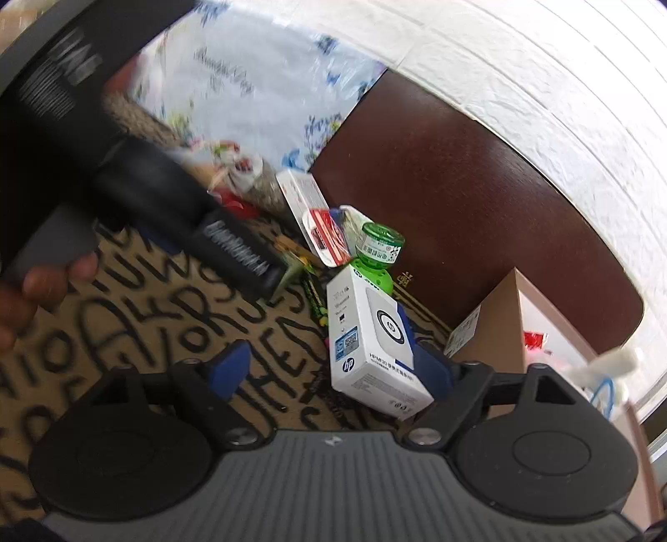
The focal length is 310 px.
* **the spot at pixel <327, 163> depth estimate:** 0.387m.
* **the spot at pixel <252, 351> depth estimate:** 0.214m.
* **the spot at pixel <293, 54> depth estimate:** 0.357m.
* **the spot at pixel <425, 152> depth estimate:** 0.339m.
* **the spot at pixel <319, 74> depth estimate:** 0.353m.
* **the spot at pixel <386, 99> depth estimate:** 0.337m.
